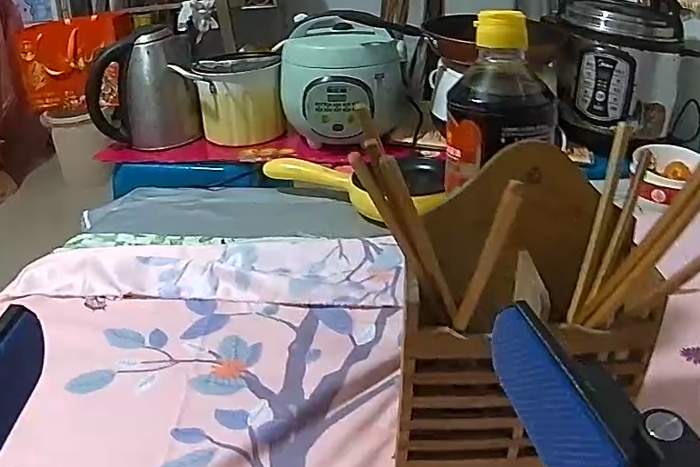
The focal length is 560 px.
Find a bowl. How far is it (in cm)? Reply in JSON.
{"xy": [657, 187], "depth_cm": 56.7}
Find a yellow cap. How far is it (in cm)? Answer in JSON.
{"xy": [496, 27], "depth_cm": 32.8}
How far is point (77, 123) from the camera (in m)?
1.931
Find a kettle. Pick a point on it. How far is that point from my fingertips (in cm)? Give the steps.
Where the fingertips would meet: at (269, 298), depth ≈ 13.1 cm
Kettle: at (158, 114), depth ≈ 102.3 cm
Forward = object depth - fingertip depth = 102.3 - 13.1 = 89.2 cm
Right of the fingertips ≈ -20.7 cm
Down from the fingertips ≈ -10.7 cm
Distance = √(forward² + right² + down²) = √(89.2² + (-20.7)² + (-10.7)²) = 92.2 cm
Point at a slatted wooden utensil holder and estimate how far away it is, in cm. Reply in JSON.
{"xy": [460, 433], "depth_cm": 27.7}
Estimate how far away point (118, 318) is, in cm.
49.8
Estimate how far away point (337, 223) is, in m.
0.708
